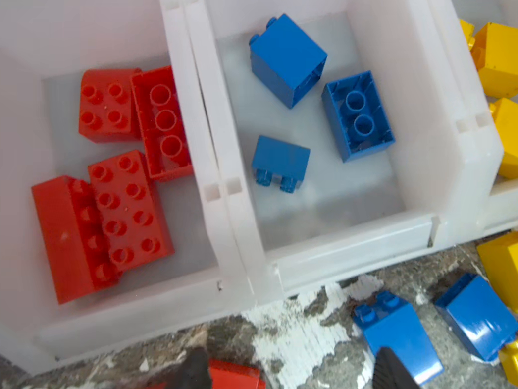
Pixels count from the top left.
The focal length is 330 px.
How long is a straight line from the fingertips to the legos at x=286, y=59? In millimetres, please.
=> Close to 163 millimetres.
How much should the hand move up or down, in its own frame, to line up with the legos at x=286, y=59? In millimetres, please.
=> The gripper should go 55 millimetres up.
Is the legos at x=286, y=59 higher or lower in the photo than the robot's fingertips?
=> In the photo, the legos at x=286, y=59 appears higher than the robot's fingertips.
